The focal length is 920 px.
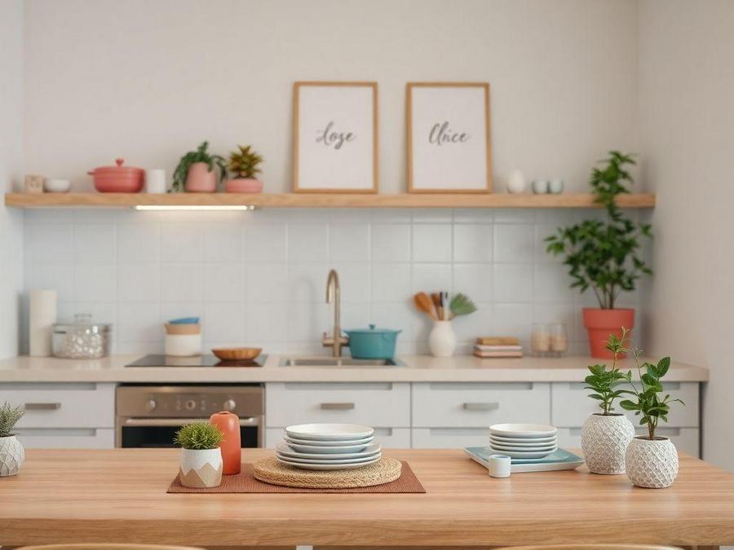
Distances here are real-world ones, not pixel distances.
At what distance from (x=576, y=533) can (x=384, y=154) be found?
2814 millimetres

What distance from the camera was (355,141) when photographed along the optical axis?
14.2 ft

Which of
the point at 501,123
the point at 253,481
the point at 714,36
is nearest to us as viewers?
the point at 253,481

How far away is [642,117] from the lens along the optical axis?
4421 mm

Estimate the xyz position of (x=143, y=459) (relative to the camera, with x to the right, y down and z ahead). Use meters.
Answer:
(-0.57, 0.47, 2.32)

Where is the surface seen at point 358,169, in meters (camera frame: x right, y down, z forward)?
(-0.04, -0.49, 4.31)

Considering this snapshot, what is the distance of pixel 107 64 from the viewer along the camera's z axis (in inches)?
169

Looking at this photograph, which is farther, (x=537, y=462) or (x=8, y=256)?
(x=8, y=256)

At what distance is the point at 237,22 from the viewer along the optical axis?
433 cm

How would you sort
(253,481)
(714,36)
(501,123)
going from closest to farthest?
(253,481) < (714,36) < (501,123)

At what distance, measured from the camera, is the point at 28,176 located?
4.02 metres

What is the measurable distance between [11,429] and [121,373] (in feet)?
5.00

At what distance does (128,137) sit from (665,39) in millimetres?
2499

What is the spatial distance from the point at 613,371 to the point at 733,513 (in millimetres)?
413

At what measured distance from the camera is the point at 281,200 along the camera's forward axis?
4.06 m

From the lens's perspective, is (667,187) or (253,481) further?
(667,187)

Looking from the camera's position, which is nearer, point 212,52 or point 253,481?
point 253,481

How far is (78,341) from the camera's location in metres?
3.96

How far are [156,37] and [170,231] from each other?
928mm

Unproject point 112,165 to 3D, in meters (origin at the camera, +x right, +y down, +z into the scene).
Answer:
(-1.19, -0.51, 4.23)

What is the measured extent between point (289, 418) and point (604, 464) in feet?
5.62

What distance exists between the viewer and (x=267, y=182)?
433 cm

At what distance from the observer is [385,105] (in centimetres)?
438
